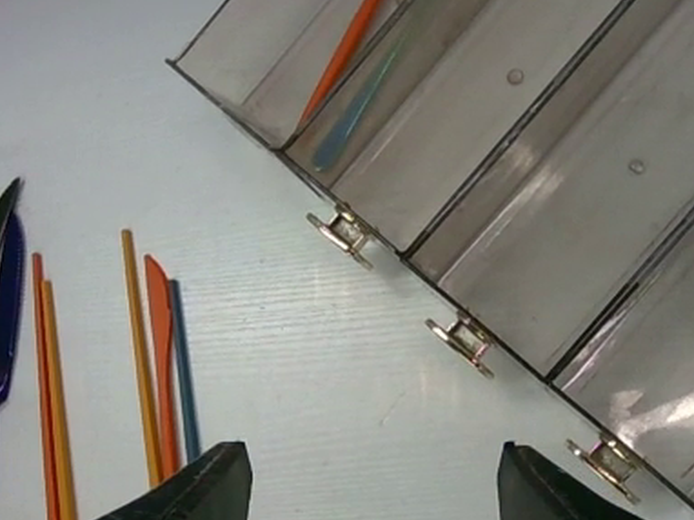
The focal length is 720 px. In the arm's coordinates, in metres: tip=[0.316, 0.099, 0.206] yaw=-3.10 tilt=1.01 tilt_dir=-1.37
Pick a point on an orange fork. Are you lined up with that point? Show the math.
Orange fork: at (362, 26)
Going straight down, the gripper lands at: (486, 457)
Offset right in the image ≈ -0.058 m
Offset up in the image ≈ 0.231 m
Image right, in the arm's axes = (cos(yaw), sin(yaw)) = (cos(-3.10), sin(-3.10)) = (-0.999, -0.042)
Image up, in the arm's axes = (-sin(yaw), cos(yaw)) = (0.042, -0.999)
Move = offset right · image right + offset up · image up = -0.058 · (-0.999, -0.042) + 0.231 · (0.042, -0.999) = (0.068, -0.228) m
New position = tip + move = (0.316, 0.099) + (0.068, -0.228) = (0.384, -0.129) m
Distance to move = √(0.068² + (-0.228)²) = 0.238 m
Lined up (within 0.02 m)? 0.238 ≥ 0.02, so no
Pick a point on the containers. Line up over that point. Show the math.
Containers: at (649, 128)
Going straight down, the gripper lands at: (486, 457)
Offset right in the image ≈ 0.084 m
Offset up in the image ≈ 0.157 m
Image right, in the arm's axes = (cos(yaw), sin(yaw)) = (cos(-3.10), sin(-3.10)) = (-0.999, -0.042)
Image up, in the arm's axes = (-sin(yaw), cos(yaw)) = (0.042, -0.999)
Move = offset right · image right + offset up · image up = 0.084 · (-0.999, -0.042) + 0.157 · (0.042, -0.999) = (-0.077, -0.160) m
New position = tip + move = (0.316, 0.099) + (-0.077, -0.160) = (0.239, -0.061) m
Distance to move = √((-0.077)² + (-0.160)²) = 0.178 m
Lined up before moving (within 0.02 m)? 0.178 ≥ 0.02, so no
